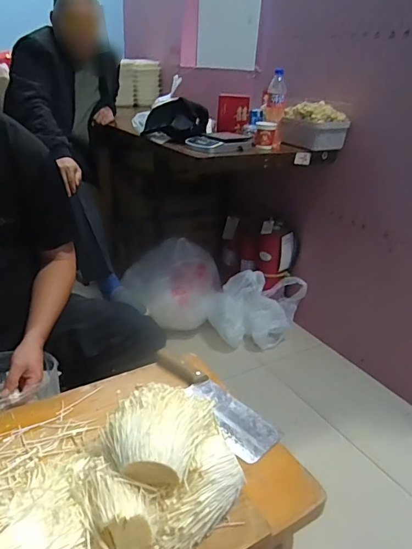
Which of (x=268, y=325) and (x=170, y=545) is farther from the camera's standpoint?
(x=268, y=325)

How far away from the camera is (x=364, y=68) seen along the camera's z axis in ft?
4.822

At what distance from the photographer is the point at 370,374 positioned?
5.480 ft

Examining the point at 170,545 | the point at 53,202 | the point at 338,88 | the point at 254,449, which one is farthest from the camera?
the point at 338,88

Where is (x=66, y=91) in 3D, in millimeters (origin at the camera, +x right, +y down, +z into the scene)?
(-568, -744, 1763)

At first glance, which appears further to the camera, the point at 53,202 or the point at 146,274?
the point at 146,274

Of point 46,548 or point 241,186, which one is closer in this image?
point 46,548

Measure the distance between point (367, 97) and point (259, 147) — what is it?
39.4 centimetres

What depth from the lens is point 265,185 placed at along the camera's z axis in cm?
190.6

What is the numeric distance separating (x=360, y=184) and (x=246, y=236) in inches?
24.39

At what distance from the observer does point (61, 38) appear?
177.7 centimetres

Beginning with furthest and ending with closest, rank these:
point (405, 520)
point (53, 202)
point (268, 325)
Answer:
1. point (268, 325)
2. point (405, 520)
3. point (53, 202)

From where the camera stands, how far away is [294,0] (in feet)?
5.696

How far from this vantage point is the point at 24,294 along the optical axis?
1.026 m

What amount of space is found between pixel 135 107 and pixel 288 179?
139.8cm

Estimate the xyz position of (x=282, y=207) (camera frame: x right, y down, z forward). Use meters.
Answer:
(0.329, -0.286, 1.863)

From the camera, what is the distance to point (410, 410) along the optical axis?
1534 millimetres

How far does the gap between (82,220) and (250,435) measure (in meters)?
1.118

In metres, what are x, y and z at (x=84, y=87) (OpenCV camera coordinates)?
(-0.515, -0.794, 1.839)

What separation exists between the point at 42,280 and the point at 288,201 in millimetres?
1145

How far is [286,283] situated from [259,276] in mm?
194

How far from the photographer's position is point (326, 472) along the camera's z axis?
1333 millimetres

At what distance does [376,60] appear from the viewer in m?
1.428
